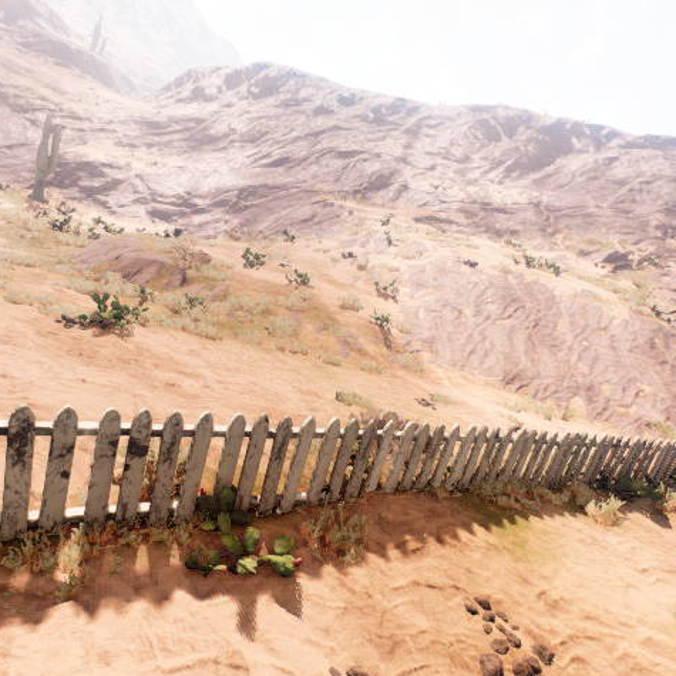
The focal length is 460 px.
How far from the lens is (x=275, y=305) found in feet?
40.5

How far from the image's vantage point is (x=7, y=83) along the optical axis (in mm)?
40865

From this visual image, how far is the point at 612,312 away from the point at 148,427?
1694 cm

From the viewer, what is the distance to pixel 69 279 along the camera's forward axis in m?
11.1

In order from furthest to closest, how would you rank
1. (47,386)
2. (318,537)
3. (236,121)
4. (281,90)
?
(281,90)
(236,121)
(47,386)
(318,537)

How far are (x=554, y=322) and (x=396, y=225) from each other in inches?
442

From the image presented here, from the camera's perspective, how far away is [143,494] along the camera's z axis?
376 centimetres

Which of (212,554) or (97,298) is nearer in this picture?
(212,554)

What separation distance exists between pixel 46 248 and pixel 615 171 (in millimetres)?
39425

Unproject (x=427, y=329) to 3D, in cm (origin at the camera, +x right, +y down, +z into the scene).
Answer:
(275, -22, 1443)

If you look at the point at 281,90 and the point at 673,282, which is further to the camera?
the point at 281,90

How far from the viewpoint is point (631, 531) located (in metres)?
6.03

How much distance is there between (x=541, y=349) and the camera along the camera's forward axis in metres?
14.4

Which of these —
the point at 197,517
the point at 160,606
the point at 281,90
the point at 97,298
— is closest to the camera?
the point at 160,606

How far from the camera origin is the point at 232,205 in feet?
108

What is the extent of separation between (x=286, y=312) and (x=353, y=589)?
9.09 metres

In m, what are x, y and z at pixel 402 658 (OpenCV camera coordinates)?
(0.45, 2.28, 3.10)

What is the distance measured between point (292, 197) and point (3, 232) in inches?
723

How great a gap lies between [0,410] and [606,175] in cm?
4225

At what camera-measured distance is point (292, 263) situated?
55.4 ft

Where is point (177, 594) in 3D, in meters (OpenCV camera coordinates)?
(-1.13, 1.79, 2.99)

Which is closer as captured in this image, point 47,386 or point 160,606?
point 160,606

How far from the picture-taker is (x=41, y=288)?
9513mm
